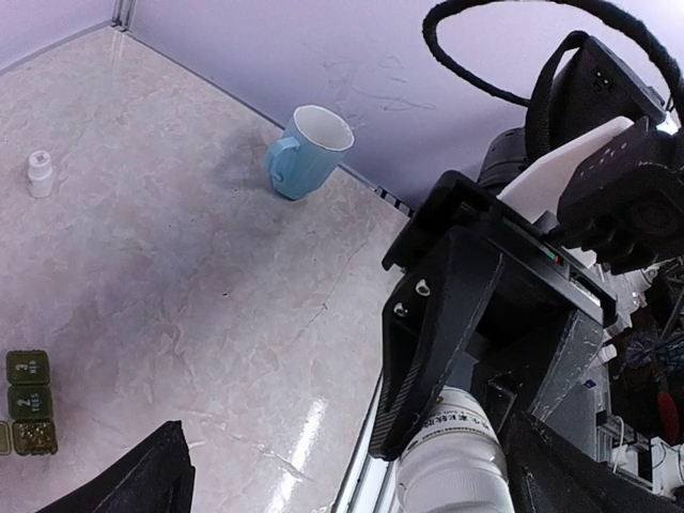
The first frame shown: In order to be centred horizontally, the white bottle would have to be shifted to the left.
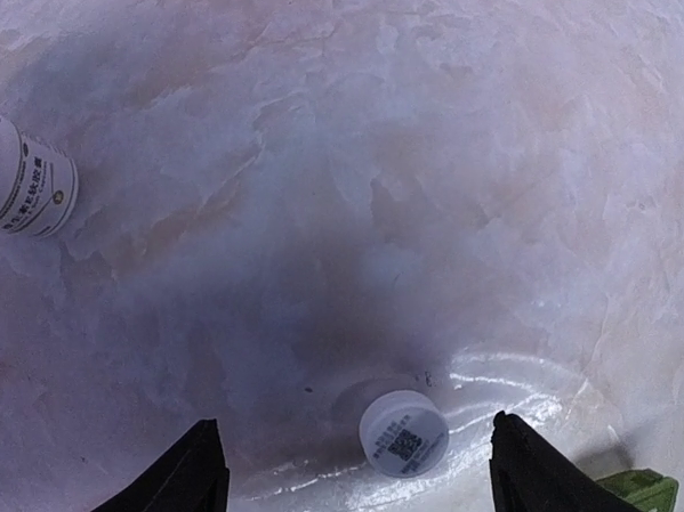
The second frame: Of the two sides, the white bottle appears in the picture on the left.
